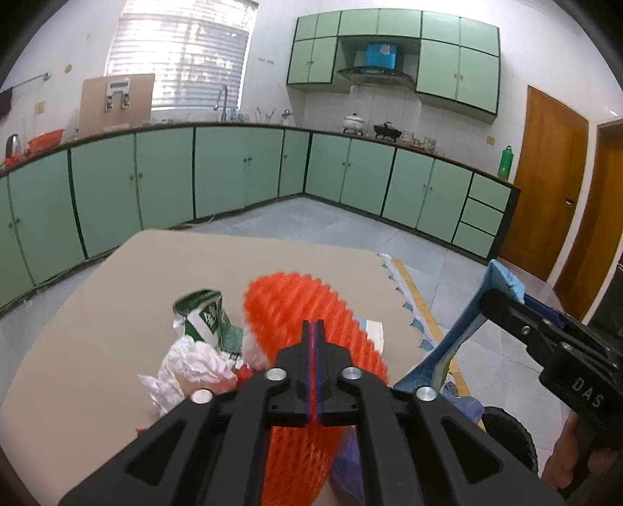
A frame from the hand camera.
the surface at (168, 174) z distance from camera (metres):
1.27
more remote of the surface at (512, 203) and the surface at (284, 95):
surface at (284, 95)
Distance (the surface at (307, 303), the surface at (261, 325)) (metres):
0.03
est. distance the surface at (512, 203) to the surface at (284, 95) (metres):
2.66
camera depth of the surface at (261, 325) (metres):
0.14
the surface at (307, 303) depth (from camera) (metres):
0.15
